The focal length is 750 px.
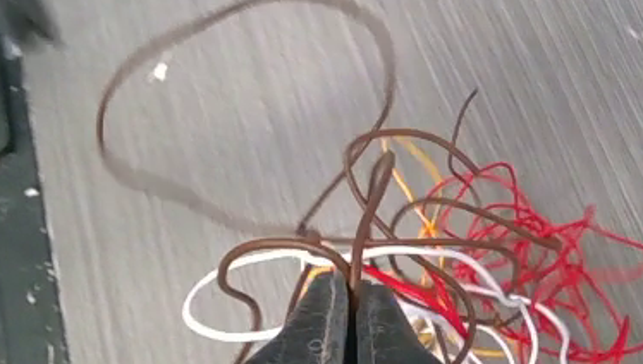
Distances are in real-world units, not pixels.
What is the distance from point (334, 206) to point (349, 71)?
0.270 feet

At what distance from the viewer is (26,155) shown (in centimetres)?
50.6

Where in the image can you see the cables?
(480, 273)

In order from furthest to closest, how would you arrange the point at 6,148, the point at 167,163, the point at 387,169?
the point at 6,148 > the point at 167,163 > the point at 387,169

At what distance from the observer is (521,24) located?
1.350 ft

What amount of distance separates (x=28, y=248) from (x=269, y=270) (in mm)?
169

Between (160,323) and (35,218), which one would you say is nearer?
(160,323)

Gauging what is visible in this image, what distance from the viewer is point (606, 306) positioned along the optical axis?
0.356 m

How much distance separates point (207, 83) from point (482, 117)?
0.175 meters

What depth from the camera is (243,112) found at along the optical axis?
45.8cm

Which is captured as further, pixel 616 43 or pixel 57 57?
pixel 57 57

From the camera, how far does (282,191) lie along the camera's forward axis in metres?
0.434

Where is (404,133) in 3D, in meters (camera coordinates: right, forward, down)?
(0.047, 0.416, -0.027)

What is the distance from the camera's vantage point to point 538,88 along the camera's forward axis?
0.397 meters

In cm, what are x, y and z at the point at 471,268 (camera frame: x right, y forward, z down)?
(7.8, 38.0, 4.5)

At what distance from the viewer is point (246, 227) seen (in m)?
0.437

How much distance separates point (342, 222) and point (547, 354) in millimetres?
131

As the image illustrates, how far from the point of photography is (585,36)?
1.302 feet
